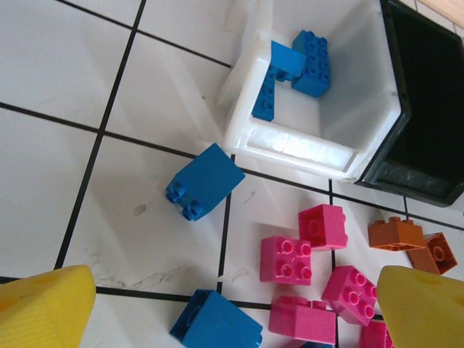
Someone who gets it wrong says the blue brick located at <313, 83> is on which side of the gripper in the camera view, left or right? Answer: left
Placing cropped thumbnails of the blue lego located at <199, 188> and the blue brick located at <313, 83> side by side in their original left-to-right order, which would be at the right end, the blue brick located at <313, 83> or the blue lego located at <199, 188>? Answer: the blue brick
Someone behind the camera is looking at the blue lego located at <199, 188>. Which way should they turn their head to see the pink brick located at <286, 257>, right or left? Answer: right
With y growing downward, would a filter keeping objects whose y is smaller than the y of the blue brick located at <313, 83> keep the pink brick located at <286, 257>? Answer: no
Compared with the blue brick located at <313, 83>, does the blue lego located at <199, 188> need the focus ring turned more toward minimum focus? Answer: yes
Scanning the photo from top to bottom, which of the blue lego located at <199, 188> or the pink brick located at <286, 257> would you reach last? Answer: the pink brick
